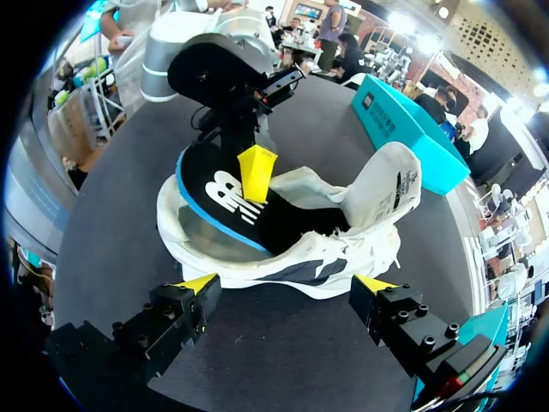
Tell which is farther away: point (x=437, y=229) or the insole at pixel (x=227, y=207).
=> Point (x=437, y=229).
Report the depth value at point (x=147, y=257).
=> Approximately 17.0 centimeters.
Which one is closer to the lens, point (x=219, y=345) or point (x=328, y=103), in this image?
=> Point (x=219, y=345).
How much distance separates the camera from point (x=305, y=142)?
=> Approximately 34.7 centimeters.
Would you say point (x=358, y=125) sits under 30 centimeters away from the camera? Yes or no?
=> No.
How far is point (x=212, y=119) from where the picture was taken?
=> Approximately 15.9 centimeters.
